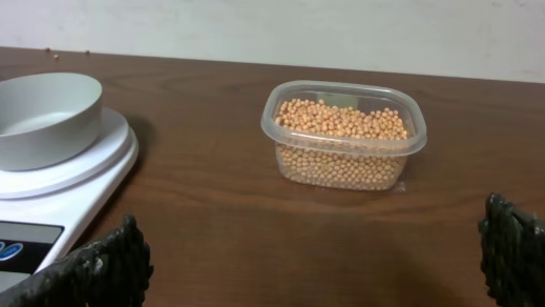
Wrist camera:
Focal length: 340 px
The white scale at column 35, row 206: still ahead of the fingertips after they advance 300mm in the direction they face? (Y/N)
N
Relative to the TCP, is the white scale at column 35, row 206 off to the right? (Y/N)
N
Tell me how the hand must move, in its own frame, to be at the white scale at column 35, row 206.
226mm to the left, 113mm down, 154mm forward
